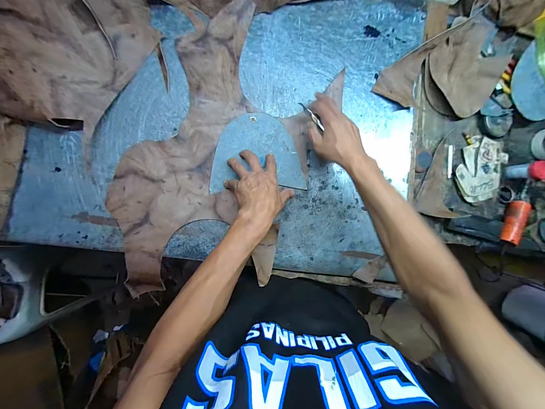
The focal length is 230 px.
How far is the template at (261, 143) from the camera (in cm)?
47.8
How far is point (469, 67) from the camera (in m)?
0.552
